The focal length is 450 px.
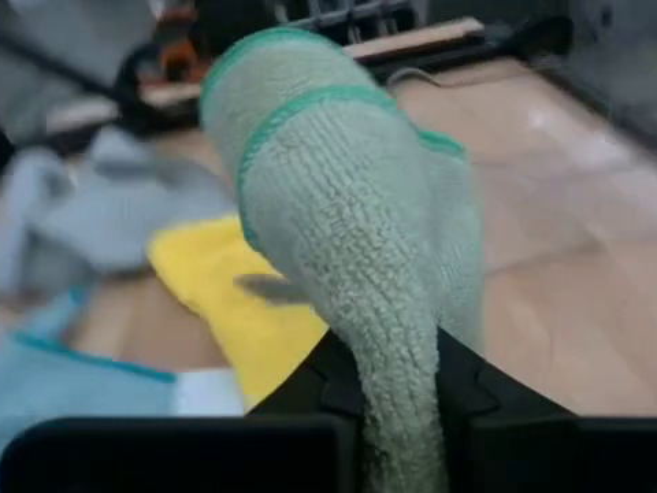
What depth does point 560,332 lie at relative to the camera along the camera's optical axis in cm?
29.4

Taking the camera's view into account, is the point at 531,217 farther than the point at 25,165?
No

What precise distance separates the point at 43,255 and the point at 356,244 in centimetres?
43.3

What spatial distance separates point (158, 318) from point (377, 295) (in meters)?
0.326

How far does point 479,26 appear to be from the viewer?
0.672 metres

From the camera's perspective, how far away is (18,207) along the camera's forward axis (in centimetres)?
42.9

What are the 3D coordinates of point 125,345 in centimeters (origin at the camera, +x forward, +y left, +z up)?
(35.0, 16.1, -7.9)

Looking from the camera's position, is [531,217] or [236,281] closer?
[236,281]

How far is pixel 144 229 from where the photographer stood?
0.425 metres

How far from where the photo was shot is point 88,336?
364 millimetres

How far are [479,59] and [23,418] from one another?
656mm

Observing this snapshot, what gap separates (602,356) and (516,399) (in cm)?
26.6

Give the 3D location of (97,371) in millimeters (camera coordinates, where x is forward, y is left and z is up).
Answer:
(328, 172, -93)

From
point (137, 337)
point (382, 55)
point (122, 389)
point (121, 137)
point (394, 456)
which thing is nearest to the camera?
point (394, 456)

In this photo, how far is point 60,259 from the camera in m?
0.419

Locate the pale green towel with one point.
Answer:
(389, 359)

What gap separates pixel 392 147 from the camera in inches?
3.93

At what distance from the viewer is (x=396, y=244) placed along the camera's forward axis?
8.5 centimetres
